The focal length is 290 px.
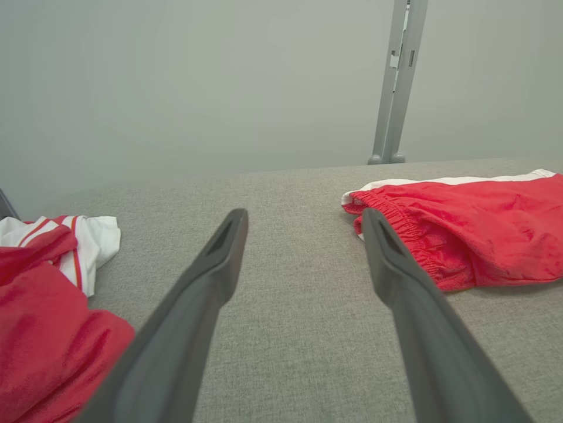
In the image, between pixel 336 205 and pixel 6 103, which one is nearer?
pixel 336 205

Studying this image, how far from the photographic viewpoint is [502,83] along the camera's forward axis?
68.7 centimetres

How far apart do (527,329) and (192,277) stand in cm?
25.5

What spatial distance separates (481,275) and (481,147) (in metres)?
0.748

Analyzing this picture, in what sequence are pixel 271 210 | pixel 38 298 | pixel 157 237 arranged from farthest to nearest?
1. pixel 271 210
2. pixel 157 237
3. pixel 38 298

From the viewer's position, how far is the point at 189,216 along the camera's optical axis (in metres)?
0.338

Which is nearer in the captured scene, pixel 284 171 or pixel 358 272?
pixel 358 272

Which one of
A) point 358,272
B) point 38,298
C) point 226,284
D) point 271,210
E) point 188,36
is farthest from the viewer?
point 188,36

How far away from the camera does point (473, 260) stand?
8.68 inches

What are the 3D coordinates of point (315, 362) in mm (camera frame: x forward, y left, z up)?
(195, -24, -102)

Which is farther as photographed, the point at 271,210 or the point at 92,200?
the point at 92,200

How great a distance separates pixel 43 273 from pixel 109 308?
0.055 metres

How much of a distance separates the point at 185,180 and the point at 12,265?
0.801ft

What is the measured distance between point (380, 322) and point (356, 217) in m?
0.127

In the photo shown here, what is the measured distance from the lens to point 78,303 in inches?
8.00

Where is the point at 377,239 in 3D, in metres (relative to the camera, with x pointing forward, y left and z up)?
(0.089, -0.030, -0.009)

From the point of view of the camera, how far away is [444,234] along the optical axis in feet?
0.738

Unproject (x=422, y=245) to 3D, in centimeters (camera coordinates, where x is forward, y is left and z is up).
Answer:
(22.6, -11.5, -2.7)

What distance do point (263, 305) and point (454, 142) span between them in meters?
0.789

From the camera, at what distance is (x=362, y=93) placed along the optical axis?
2.226ft

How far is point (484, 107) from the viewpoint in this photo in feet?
2.368

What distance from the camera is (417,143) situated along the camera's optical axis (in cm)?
77.1

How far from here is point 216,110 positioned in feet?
2.206
